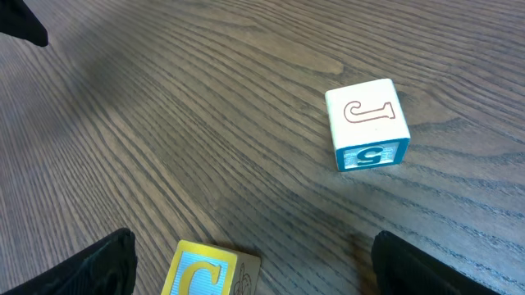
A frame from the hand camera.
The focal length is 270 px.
Operator: Give me the depth of the cube at pixel (371, 134). Report lengths in inches.
Robot: 4.4 in
Operator: Width across the cube at pixel (371, 134), please. Report lengths in inches.
Robot: 1.2 in
